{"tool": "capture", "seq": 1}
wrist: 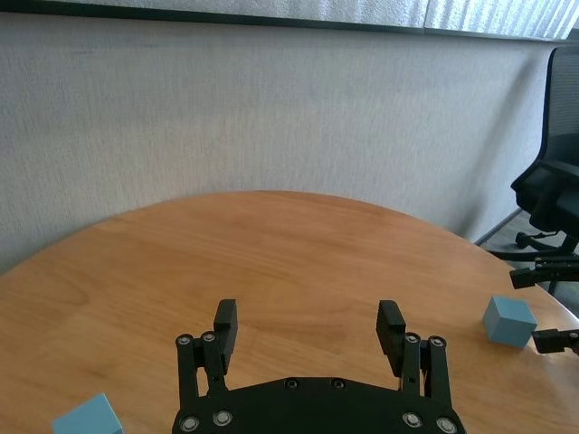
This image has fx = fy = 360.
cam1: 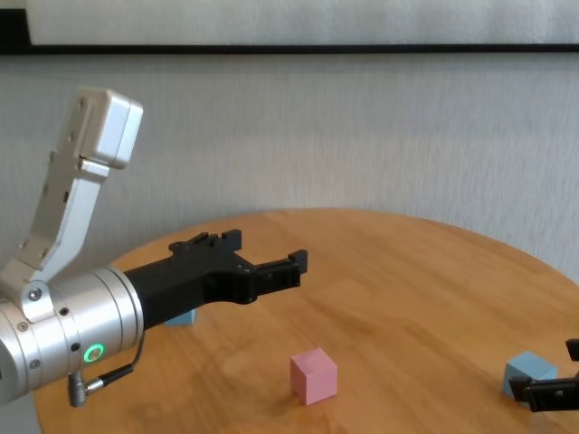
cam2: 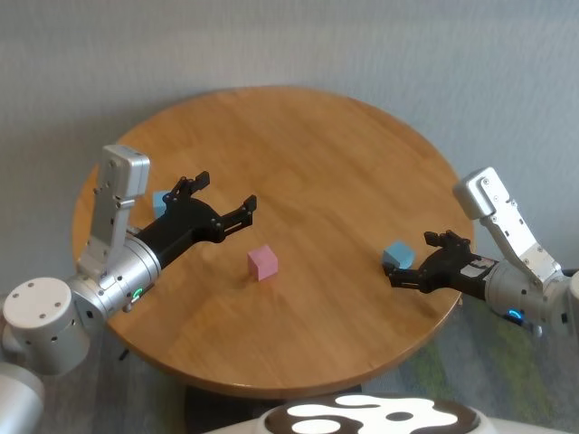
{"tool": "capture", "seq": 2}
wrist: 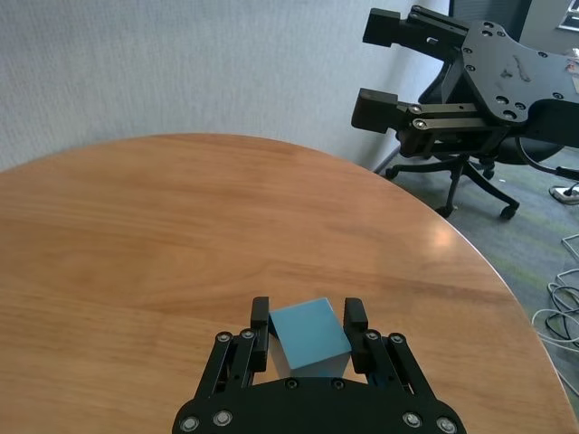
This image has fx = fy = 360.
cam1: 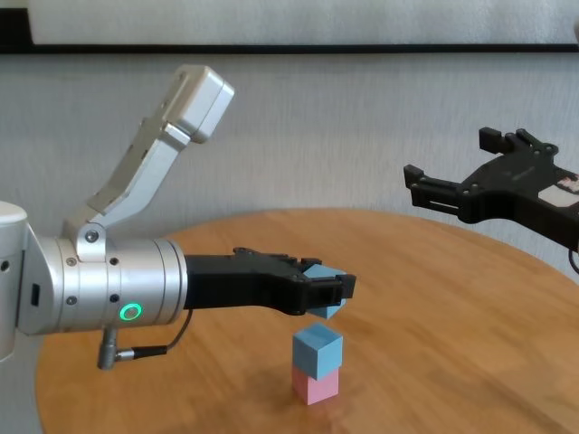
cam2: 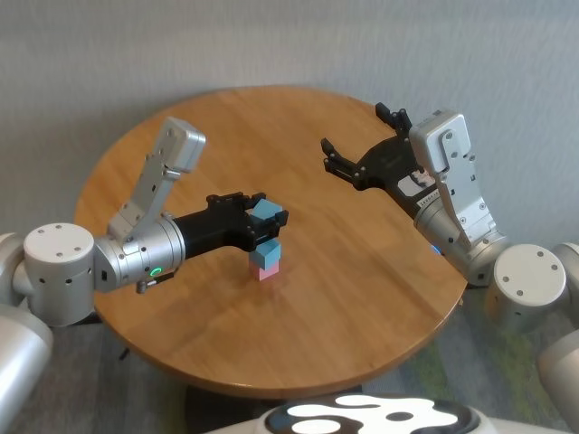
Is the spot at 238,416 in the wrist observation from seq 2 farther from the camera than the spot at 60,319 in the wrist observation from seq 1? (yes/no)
no
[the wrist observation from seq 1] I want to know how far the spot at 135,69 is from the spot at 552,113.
1576 mm
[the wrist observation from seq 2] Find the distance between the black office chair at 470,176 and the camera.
1811 mm
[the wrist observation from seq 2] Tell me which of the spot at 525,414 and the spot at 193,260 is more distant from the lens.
the spot at 193,260
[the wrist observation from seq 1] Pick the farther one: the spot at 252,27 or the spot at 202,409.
the spot at 252,27
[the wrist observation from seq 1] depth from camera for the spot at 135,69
429 mm
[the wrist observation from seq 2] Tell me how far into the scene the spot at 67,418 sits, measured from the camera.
222 mm
